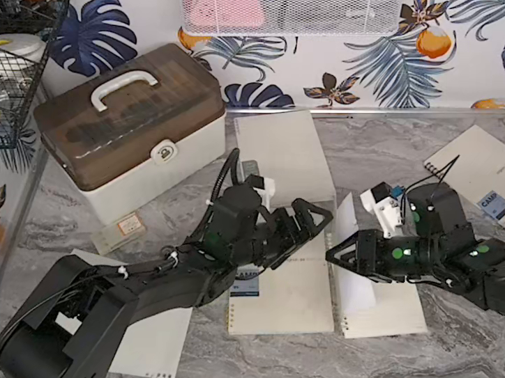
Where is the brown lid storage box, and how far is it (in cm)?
(101, 127), 99.1 cm
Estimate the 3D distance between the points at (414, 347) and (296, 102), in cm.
63.5
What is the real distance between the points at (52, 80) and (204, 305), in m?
0.764
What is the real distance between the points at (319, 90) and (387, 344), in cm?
60.2
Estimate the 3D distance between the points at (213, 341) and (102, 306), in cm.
44.6
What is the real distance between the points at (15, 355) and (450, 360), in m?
0.684
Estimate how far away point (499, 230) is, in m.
1.035
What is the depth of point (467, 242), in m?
0.685
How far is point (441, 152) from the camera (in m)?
1.157
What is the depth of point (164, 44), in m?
1.062
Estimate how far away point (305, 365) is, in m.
0.872
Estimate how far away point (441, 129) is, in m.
1.214
